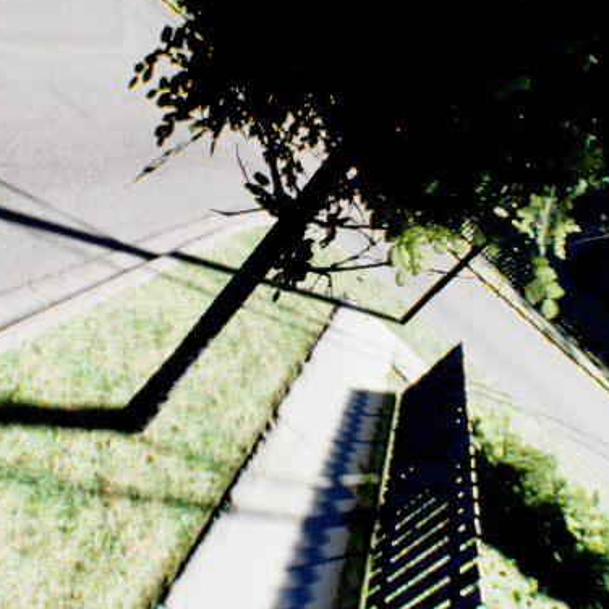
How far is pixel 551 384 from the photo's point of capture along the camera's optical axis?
47.6 ft

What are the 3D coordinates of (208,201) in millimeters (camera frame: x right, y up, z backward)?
(-1574, 1702, -8257)

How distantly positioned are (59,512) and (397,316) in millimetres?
7513

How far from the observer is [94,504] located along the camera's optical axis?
346 cm

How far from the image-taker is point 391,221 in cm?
268

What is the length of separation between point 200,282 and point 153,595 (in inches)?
139

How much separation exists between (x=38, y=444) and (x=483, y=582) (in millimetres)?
4878

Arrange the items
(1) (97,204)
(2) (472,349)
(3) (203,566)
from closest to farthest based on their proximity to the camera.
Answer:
(3) (203,566) → (1) (97,204) → (2) (472,349)

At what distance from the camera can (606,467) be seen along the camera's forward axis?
1225 centimetres

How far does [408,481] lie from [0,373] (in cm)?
385

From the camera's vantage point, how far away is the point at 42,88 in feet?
23.8

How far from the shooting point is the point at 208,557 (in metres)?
3.76

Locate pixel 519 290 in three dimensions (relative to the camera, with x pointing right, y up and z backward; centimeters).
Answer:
(916, 71, -2248)

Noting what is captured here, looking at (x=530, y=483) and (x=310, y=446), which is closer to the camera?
(x=310, y=446)

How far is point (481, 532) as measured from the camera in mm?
6644

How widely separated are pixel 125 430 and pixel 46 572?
3.77ft

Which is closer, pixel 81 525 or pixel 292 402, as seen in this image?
pixel 81 525

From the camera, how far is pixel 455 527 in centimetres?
419

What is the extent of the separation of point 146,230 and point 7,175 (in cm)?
166

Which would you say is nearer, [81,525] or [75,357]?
[81,525]

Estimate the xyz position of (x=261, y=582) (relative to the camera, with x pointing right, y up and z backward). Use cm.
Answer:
(-32, -198, -392)

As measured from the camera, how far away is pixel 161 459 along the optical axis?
4.05 m

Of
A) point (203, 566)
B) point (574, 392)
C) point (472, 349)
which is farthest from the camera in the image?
point (574, 392)
